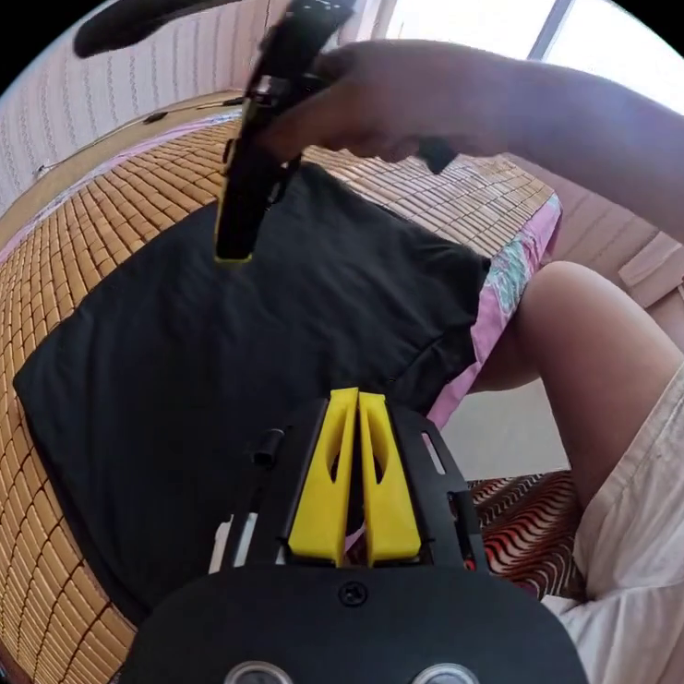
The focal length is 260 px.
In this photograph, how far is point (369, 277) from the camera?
25.7 cm

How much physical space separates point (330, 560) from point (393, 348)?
183 millimetres

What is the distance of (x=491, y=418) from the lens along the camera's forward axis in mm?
963

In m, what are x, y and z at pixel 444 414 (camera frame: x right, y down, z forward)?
(0.101, 0.069, 0.235)

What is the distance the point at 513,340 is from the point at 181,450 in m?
0.457

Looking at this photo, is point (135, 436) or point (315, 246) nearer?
point (135, 436)

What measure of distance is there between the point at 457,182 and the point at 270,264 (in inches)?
18.25

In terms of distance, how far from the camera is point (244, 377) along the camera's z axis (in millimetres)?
193

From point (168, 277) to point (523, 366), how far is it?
0.509 m

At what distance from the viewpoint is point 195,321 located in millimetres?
211

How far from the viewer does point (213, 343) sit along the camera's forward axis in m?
0.204

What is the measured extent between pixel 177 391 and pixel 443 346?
9.12 inches

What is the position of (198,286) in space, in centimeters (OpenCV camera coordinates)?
(-13.7, -5.7, 22.9)

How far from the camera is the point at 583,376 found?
21.3cm

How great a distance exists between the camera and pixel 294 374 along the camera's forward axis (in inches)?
7.79

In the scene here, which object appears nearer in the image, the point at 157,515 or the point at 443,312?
the point at 157,515

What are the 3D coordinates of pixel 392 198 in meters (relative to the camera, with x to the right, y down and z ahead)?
(0.073, -0.224, 0.372)

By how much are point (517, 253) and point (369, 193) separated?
25.9cm

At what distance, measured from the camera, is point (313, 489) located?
6.9cm

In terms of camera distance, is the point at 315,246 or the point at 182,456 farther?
the point at 315,246

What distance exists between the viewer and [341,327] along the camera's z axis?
22.4 centimetres
